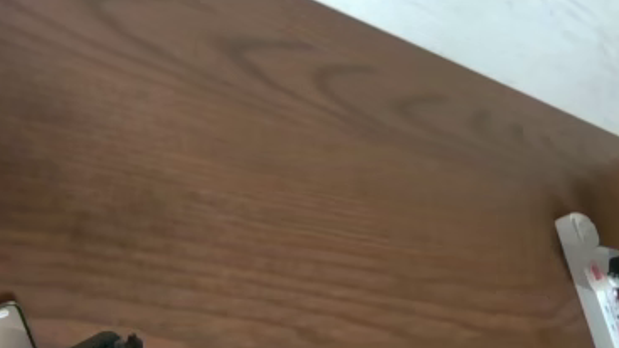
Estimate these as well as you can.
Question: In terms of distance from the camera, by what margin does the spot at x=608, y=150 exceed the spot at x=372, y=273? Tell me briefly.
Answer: That's about 448 millimeters.

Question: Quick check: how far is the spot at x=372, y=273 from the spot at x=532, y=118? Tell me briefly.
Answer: I get 452 millimeters.

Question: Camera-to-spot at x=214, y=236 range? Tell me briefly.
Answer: Its depth is about 393 millimeters.

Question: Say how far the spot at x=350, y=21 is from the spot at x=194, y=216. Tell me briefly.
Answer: Somewhere around 315 millimeters.

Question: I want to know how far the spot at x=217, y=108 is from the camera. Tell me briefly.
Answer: The camera is 444 millimeters from the spot at x=217, y=108.

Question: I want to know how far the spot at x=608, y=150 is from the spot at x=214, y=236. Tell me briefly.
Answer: About 793 millimeters.

